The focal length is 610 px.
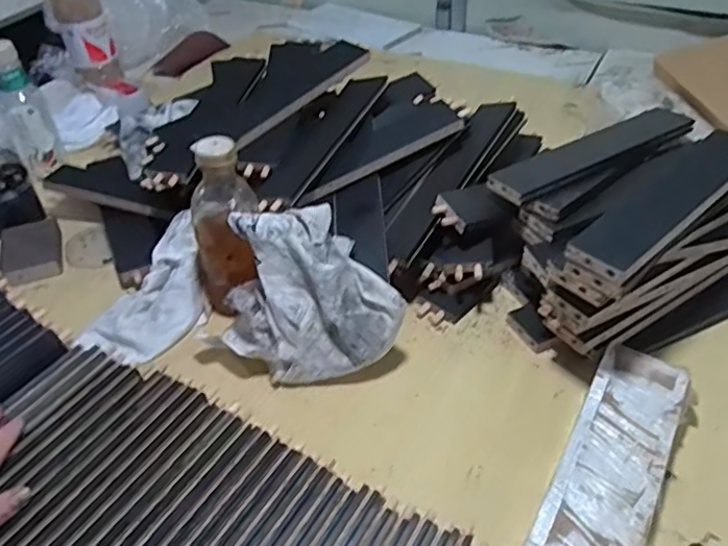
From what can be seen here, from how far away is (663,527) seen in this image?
0.508 meters

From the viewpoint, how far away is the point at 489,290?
0.733 m

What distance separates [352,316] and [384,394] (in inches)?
3.42

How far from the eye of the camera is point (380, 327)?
0.612m

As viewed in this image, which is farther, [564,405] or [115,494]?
[564,405]

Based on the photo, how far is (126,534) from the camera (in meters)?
0.465

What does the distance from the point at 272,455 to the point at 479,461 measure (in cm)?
19.0

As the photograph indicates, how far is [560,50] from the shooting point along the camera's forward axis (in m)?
1.301

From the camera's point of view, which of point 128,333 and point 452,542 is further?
point 128,333

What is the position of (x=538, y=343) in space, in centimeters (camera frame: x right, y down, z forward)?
(18.8, 7.6, 65.7)

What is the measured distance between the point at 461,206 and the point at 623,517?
0.350 m

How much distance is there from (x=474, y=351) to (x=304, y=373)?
0.609 feet

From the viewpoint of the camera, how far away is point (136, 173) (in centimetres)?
86.9

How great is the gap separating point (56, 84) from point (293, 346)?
3.095 feet

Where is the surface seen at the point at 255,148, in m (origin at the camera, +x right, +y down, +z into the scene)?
(-0.138, -0.157, 0.772)

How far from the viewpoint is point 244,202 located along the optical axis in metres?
0.633

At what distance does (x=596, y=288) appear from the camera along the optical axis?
53.0 centimetres

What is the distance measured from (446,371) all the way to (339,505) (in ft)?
0.696

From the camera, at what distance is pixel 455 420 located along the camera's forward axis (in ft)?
1.958

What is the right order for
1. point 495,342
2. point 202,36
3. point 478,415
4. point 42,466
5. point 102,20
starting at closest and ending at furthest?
point 42,466, point 478,415, point 495,342, point 102,20, point 202,36

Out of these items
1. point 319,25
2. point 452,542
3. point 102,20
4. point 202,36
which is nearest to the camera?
point 452,542

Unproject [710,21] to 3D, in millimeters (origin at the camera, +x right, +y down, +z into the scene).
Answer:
(677, -492, 1194)

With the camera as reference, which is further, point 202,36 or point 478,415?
point 202,36
